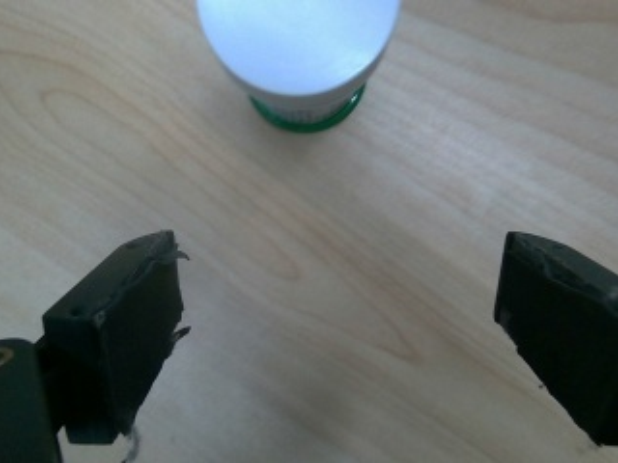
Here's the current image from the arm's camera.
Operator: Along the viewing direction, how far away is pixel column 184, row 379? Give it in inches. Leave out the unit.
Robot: 5.7
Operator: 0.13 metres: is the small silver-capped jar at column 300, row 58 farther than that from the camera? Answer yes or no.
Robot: No
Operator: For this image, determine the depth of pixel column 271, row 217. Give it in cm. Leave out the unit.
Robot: 13.8
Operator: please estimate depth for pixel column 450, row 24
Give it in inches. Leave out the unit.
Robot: 5.1
